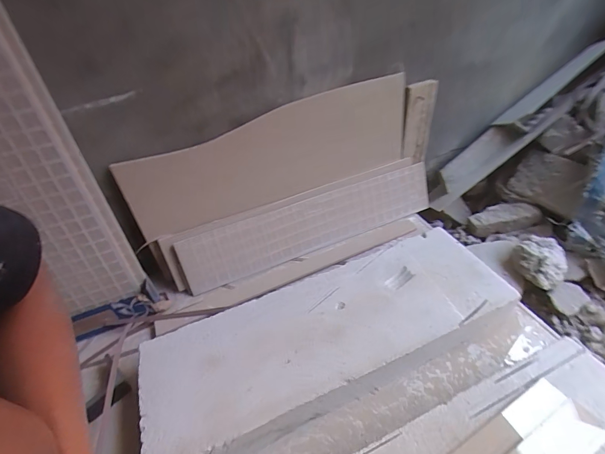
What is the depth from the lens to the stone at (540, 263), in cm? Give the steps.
Edge pixels: (512, 261), (567, 261)
Physical size across the view ~ 11.8 cm
Size in pixels = 567 - 512 = 55 px
Focal length ~ 330 px
Distance from the camera = focal length * physical size / size in pixels = 330 * 11.8 / 55 = 70.8 cm
